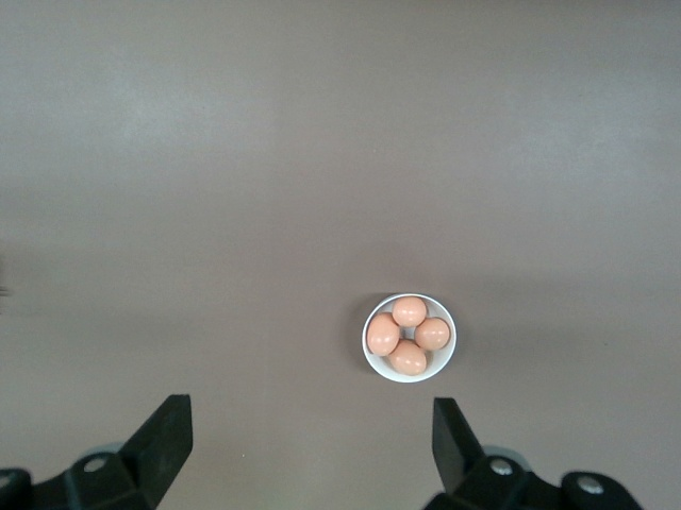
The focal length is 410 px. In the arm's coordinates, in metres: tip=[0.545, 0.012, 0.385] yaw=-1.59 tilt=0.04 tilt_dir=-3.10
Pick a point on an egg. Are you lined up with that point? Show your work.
Egg: at (408, 358)
Spot straight below the gripper: (331, 255)
Gap right in the picture ≈ 0.094 m
Gap up in the picture ≈ -0.122 m
Picture right, in the arm's axes = (cos(yaw), sin(yaw)) = (cos(-1.59), sin(-1.59)) = (-0.019, -1.000)
Picture up, in the arm's axes = (-sin(yaw), cos(yaw)) = (1.000, -0.019)
Move = gap right * picture right + gap up * picture up = 0.094 * (-0.019, -1.000) + (-0.122) * (1.000, -0.019) = (-0.124, -0.092) m
Target = tip + move = (0.545, 0.012) + (-0.124, -0.092) = (0.421, -0.080) m
Length of the move = sqrt((-0.124)^2 + (-0.092)^2) = 0.154 m
Lined up (within 0.02 m)? 0.154 >= 0.02, so no
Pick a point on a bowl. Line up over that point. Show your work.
Bowl: at (438, 358)
Spot straight below the gripper: (331, 255)
Gap right in the picture ≈ 0.138 m
Gap up in the picture ≈ -0.130 m
Picture right, in the arm's axes = (cos(yaw), sin(yaw)) = (cos(-1.59), sin(-1.59)) = (-0.019, -1.000)
Picture up, in the arm's axes = (-sin(yaw), cos(yaw)) = (1.000, -0.019)
Move = gap right * picture right + gap up * picture up = 0.138 * (-0.019, -1.000) + (-0.130) * (1.000, -0.019) = (-0.133, -0.136) m
Target = tip + move = (0.545, 0.012) + (-0.133, -0.136) = (0.412, -0.124) m
Length of the move = sqrt((-0.133)^2 + (-0.136)^2) = 0.190 m
Lined up already (within 0.02 m)? 0.190 >= 0.02, so no
